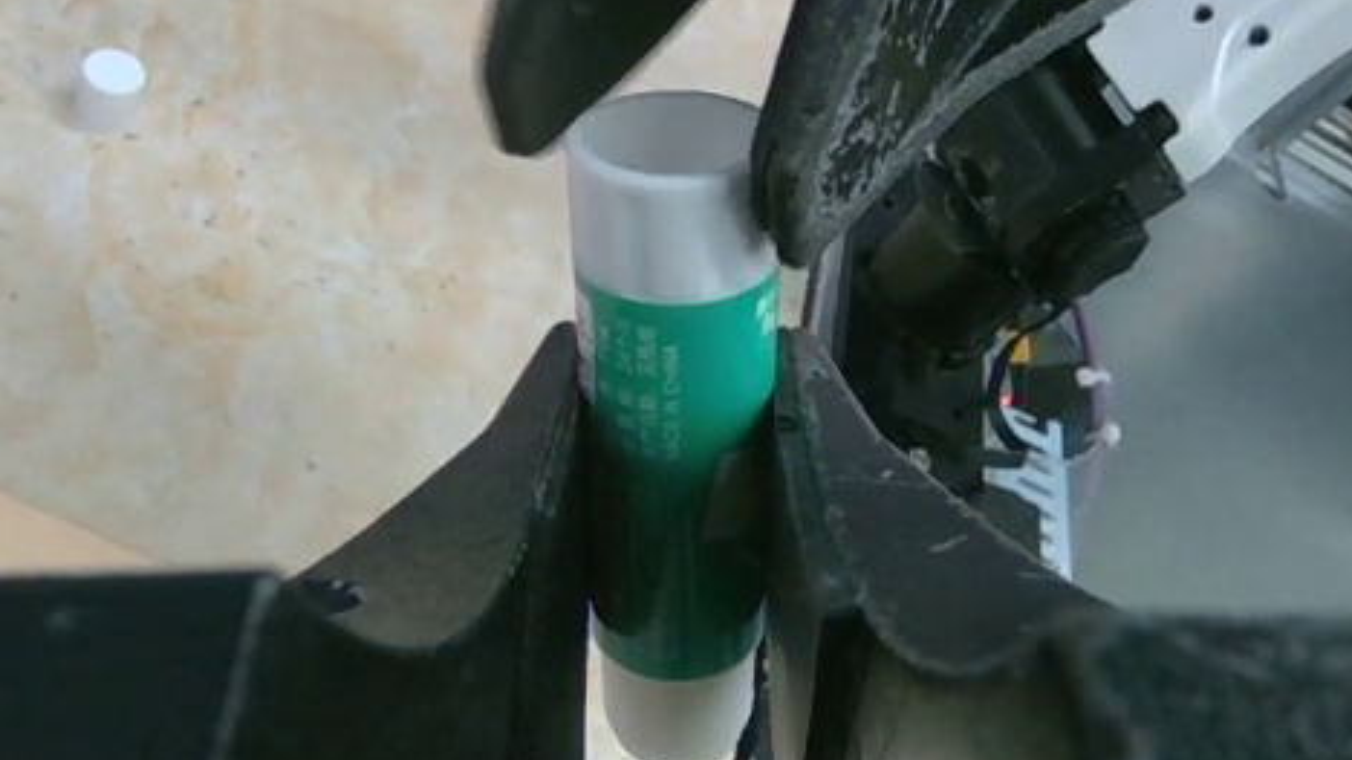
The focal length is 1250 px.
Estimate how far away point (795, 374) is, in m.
0.13
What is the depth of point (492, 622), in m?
0.07
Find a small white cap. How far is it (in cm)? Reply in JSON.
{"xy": [111, 67], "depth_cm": 41.0}
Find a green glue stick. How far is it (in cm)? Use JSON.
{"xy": [671, 247], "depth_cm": 10.6}
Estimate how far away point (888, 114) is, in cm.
10.8
